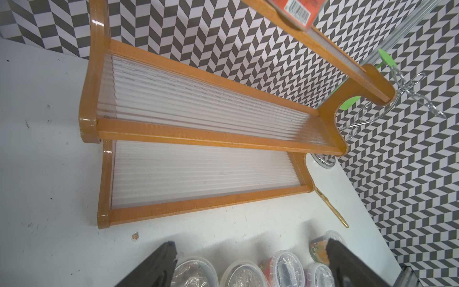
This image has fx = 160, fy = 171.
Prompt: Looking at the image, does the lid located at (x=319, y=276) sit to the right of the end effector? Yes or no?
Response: Yes.

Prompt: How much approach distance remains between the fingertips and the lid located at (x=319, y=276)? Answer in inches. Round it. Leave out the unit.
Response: 5

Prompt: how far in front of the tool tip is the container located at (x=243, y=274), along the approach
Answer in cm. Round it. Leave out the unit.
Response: 8

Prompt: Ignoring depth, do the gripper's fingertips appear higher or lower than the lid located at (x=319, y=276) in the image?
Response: Higher.

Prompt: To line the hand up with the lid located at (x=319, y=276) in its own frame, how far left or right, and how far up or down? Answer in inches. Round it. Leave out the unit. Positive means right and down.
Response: 6, 10

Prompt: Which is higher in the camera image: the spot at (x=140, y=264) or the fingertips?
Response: The fingertips.

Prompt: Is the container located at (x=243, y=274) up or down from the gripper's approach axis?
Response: down

